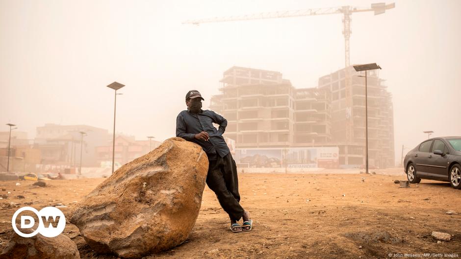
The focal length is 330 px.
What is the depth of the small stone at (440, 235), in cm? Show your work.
Edges: (431, 234), (451, 238)
Real size ≈ 25.7 cm
Apparent size = √((451 - 431)² + (238 - 234)²) = 20 px
Depth = focal length · real size / apparent size = 330 · 25.7 / 20 = 424.1 cm
